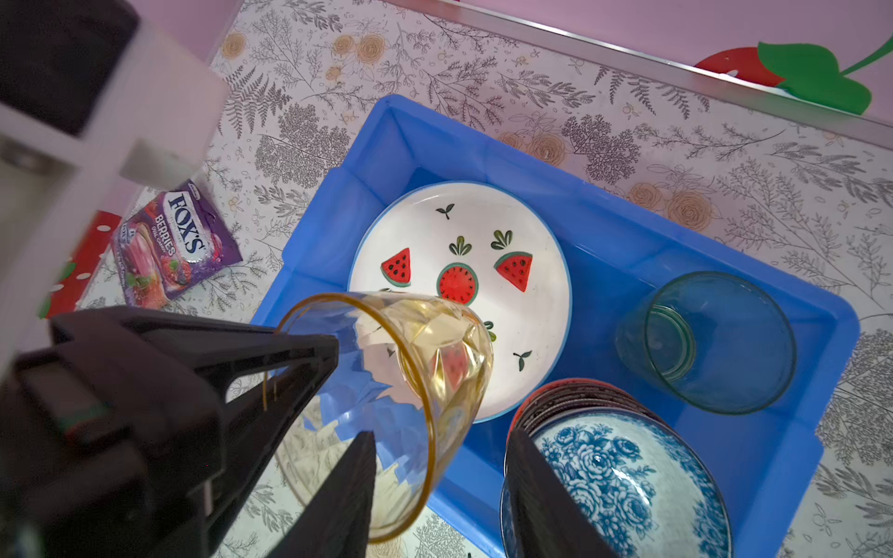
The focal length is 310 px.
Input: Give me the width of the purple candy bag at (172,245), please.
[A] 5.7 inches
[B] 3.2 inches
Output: A
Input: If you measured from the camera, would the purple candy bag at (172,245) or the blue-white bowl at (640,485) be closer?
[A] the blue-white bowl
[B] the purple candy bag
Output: A
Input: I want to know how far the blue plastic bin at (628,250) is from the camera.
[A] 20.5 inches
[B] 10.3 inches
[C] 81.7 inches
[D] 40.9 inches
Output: B
